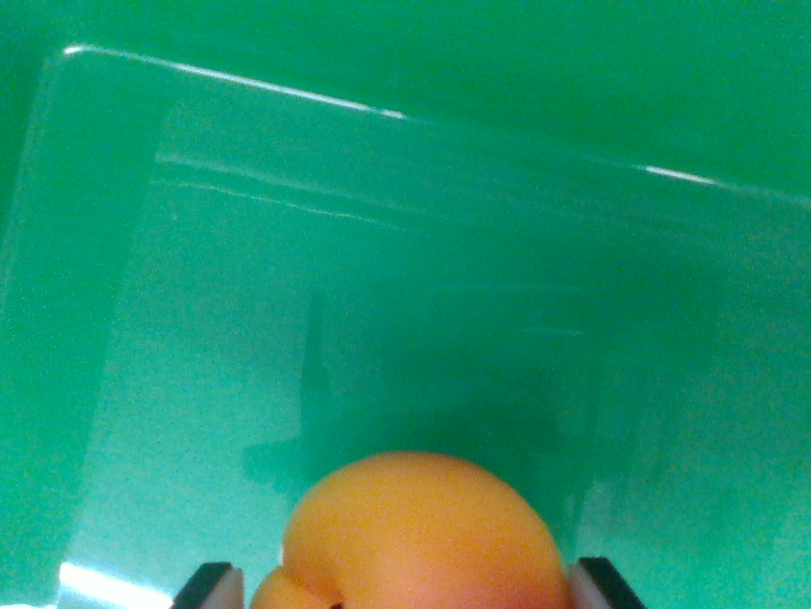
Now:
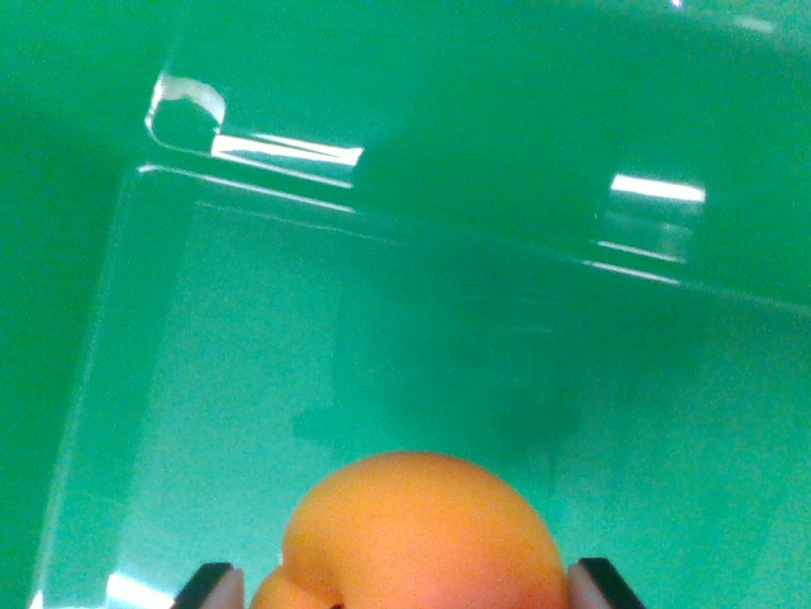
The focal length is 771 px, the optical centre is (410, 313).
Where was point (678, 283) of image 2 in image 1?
[750, 193]
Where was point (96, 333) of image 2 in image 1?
[12, 257]
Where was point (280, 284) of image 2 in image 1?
[244, 197]
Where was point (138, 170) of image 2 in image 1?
[66, 51]
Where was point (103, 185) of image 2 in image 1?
[17, 66]
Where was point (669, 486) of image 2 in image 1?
[737, 452]
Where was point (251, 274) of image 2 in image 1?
[207, 184]
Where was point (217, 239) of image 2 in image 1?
[164, 138]
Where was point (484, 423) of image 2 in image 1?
[502, 372]
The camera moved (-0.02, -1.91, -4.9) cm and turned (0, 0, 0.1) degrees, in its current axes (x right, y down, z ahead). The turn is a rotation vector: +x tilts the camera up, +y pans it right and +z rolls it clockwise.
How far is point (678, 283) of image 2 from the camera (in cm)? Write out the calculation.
Same point in image 1: (750, 193)
Lens distortion: small
Corrected for the turn = (750, 193) rotated by (0, 0, -0.1) degrees = (750, 192)
Parallax in y = 192 - 283 = -91 px
Pixels from centre = 192 - 313 = -121 px
Depth = (focal length × move down - pixels from centre × move ahead) / parallax = (771 × (-1.91) - (-121) × (-4.9)) / (-91) = (-1472.61 - 592.9) / (-91) = -2065.51 / (-91) = 22.7 cm
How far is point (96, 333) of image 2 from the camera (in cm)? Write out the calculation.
Same point in image 1: (12, 257)
Lens distortion: small
Corrected for the turn = (12, 257) rotated by (0, 0, -0.1) degrees = (12, 258)
Parallax in x = 12 - 96 = -84 px
Pixels from centre = 12 - 410 = -398 px
Depth = (focal length × move right - pixels from centre × move ahead) / parallax = (771 × (-0.02) - (-398) × (-4.9)) / (-84) = (-15.42 - 1950.2) / (-84) = -1965.62 / (-84) = 23.4 cm
